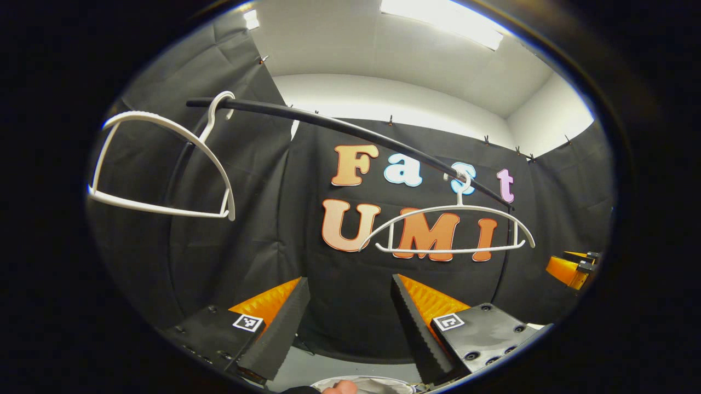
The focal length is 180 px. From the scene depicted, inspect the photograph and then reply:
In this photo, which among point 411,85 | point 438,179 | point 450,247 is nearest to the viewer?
point 450,247

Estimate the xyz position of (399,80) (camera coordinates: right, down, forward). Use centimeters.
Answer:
(81.8, -220.5, 214.8)

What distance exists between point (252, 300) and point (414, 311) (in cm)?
11.5

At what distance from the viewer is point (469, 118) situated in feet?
6.225

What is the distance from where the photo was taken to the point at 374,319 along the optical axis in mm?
733

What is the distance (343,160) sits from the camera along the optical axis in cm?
108.9

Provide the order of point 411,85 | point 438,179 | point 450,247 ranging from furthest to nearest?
point 411,85, point 438,179, point 450,247

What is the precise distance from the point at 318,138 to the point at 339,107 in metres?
1.162

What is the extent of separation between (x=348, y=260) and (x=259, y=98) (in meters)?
1.179

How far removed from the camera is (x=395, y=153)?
3.468 ft

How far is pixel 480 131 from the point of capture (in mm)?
1848

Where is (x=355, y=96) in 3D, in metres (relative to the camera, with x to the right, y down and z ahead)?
(0.079, -1.615, 2.018)

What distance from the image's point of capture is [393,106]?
6.454ft

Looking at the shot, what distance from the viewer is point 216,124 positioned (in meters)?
0.504

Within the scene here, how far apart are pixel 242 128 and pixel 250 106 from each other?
703 millimetres

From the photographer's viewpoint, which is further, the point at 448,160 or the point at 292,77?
the point at 292,77

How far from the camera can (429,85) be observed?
6.645 ft

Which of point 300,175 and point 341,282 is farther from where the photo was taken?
point 300,175

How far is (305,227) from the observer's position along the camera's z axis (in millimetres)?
1018

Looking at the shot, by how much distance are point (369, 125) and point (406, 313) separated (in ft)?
4.352

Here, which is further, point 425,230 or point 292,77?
point 292,77

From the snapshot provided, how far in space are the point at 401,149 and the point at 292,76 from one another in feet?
10.352

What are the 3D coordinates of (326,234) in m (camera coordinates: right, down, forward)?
(-0.124, 0.217, 0.931)
